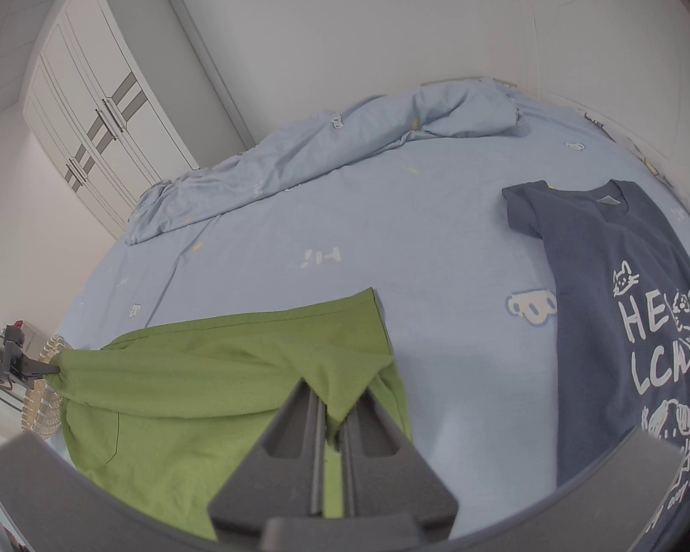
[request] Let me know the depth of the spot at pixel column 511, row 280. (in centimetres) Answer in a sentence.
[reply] Seen from the camera, the spot at pixel column 511, row 280 lies at a depth of 17.7 centimetres.
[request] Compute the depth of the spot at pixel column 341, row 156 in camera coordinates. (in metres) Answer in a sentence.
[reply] The distance between the lens and the spot at pixel column 341, row 156 is 0.412 metres.
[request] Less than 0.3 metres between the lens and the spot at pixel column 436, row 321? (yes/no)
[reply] yes
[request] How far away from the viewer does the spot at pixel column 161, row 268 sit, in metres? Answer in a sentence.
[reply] The spot at pixel column 161, row 268 lies at roughly 0.389 metres from the camera.
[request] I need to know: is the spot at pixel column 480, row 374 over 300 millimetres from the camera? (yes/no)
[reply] no
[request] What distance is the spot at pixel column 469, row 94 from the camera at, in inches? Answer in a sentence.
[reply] Along the camera's viewing axis, the spot at pixel column 469, row 94 is 14.1 inches out.
